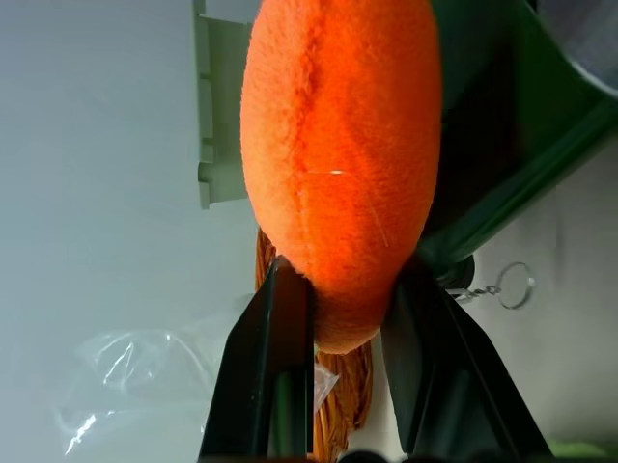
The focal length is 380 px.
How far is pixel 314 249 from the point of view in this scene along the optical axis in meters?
0.070

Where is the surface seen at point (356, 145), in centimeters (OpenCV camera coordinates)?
(0.8, -1.4, 6.3)

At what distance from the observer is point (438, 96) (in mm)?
66

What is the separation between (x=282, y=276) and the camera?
7.3 centimetres

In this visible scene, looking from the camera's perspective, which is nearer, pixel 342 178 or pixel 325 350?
pixel 342 178

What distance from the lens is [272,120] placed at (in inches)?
2.54

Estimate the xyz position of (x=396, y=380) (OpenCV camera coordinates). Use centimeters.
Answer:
(1.8, 3.0, 7.8)

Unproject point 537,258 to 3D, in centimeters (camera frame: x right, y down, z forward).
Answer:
(9.1, 1.0, 15.1)

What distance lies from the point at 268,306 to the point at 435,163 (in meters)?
0.039

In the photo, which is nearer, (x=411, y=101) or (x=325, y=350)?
(x=411, y=101)

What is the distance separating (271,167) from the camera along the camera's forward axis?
0.218ft

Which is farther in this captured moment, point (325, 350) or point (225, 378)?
point (325, 350)

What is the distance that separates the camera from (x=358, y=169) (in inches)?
2.51

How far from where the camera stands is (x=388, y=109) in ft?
0.203

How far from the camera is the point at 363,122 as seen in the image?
62 mm

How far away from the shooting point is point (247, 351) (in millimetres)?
65

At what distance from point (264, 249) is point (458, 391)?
0.372 m
